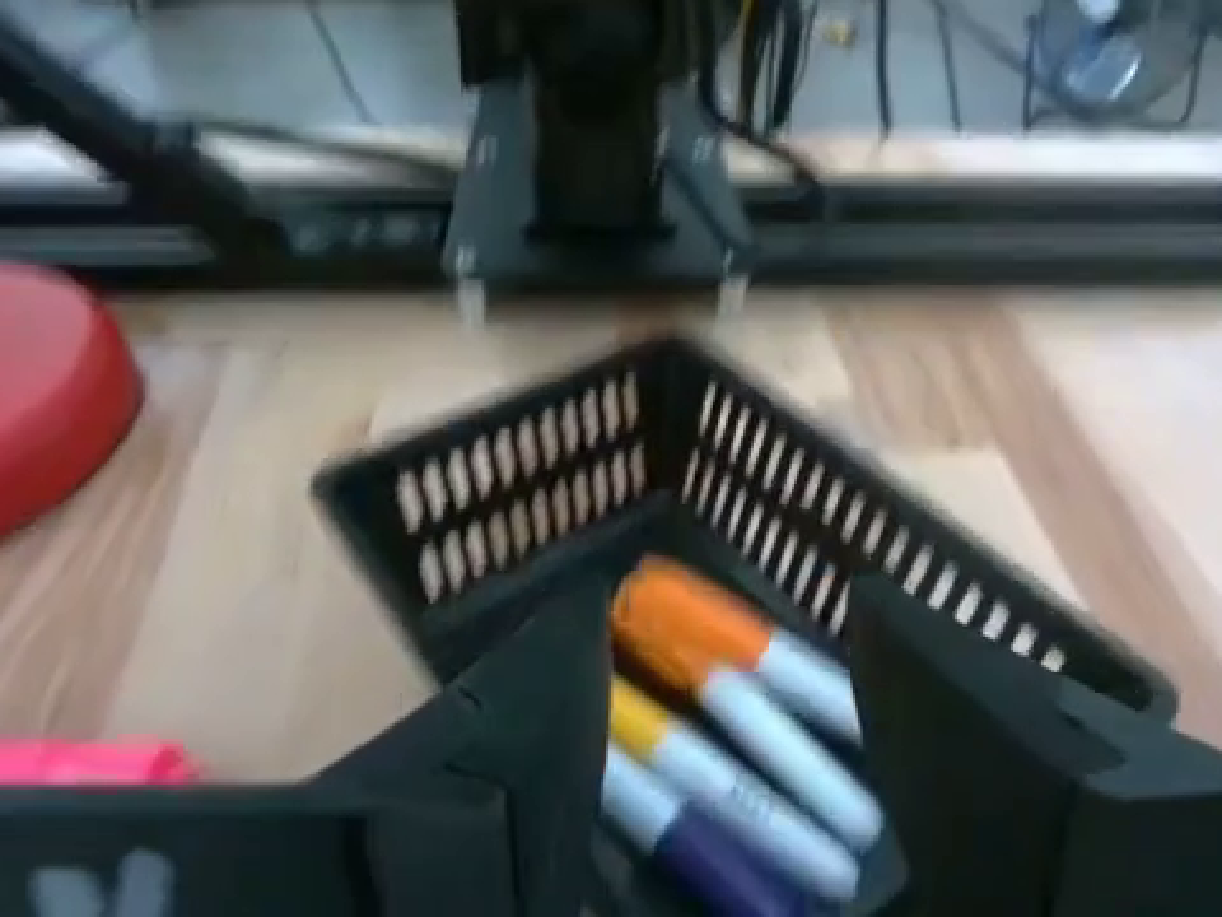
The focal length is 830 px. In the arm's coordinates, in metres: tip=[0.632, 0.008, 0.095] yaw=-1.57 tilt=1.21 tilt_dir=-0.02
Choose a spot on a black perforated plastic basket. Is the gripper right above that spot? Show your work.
Black perforated plastic basket: pixel (698, 520)
Where the gripper would land: (672, 895)
Gap right in the picture ≈ 0.009 m
Gap up in the picture ≈ 0.107 m
Picture right, in the arm's axes = (cos(yaw), sin(yaw)) = (cos(-1.57), sin(-1.57)) = (0.001, -1.000)
Picture up, in the arm's axes = (-sin(yaw), cos(yaw)) = (1.000, 0.001)
Move = gap right × picture right + gap up × picture up = 0.009 × (0.001, -1.000) + 0.107 × (1.000, 0.001) = (0.107, -0.009) m
Target = tip + move = (0.632, 0.008) + (0.107, -0.009) = (0.739, -0.001) m
Distance to move = √(0.107² + (-0.009)²) = 0.107 m
Lined up (within 0.02 m)? 0.107 ≥ 0.02, so no
